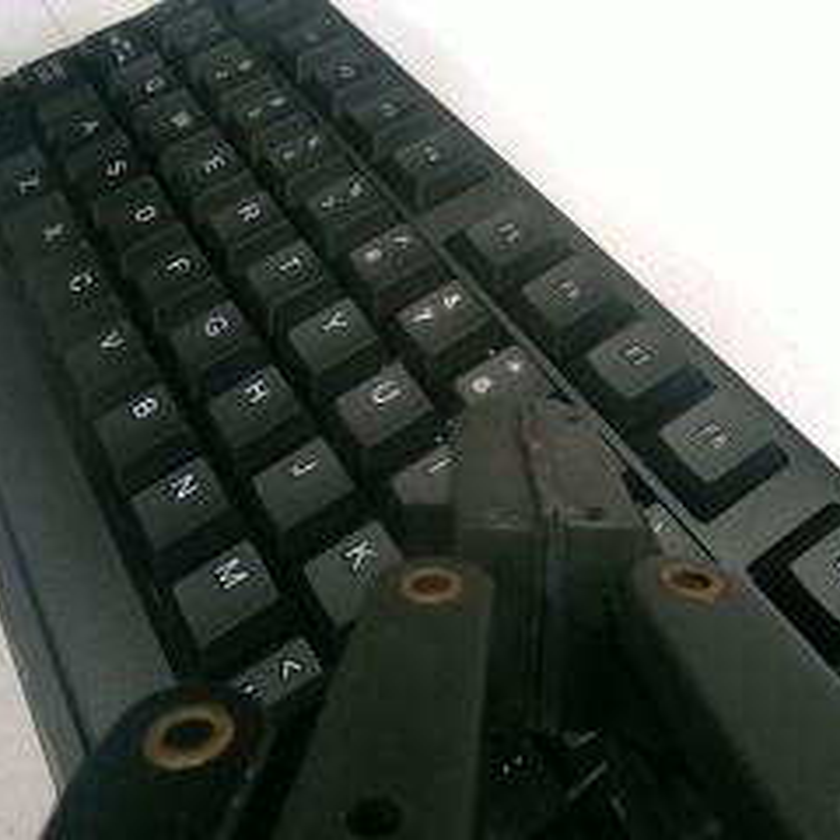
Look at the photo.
How far is the keyboard located at (232, 271) to the key located at (187, 516)?
(1) 167 millimetres
(2) 96 millimetres
(3) 55 millimetres

3

teleop here, will the key located at (187, 516) fit between the pads at 30 millimetres open?
(1) No
(2) Yes

2

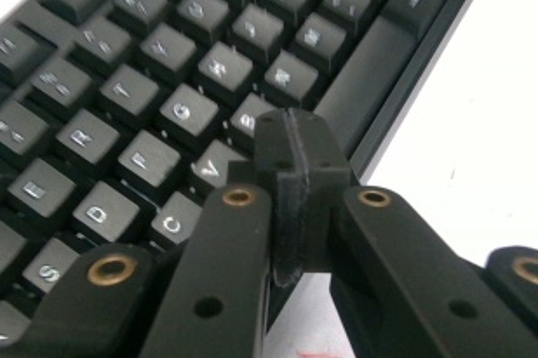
How far is the keyboard located at (68, 139) to the key located at (147, 169)?
(1) 65 millimetres
(2) 106 millimetres
(3) 25 millimetres
(4) 40 millimetres

3

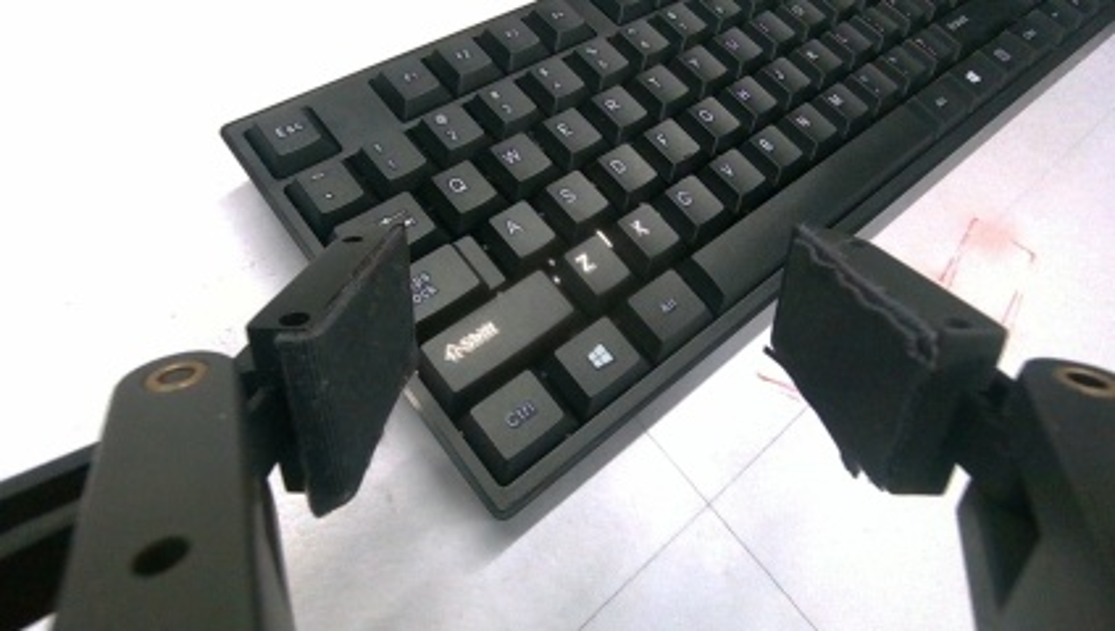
How far is the keyboard located at (600, 145) to the Ctrl key located at (516, 424)?
(1) 87 millimetres
(2) 509 millimetres
(3) 156 millimetres
(4) 282 millimetres

1

